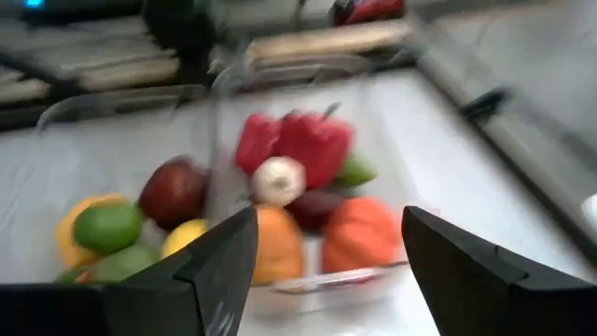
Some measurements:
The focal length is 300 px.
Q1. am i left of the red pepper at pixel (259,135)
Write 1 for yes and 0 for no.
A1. 0

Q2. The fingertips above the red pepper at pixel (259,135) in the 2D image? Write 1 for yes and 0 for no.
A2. 0

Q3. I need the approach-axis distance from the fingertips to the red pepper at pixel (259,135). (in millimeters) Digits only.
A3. 215

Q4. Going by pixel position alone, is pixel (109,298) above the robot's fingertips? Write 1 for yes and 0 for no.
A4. 0

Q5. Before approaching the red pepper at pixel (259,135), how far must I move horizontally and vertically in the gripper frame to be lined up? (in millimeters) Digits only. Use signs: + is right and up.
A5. [-56, -24]

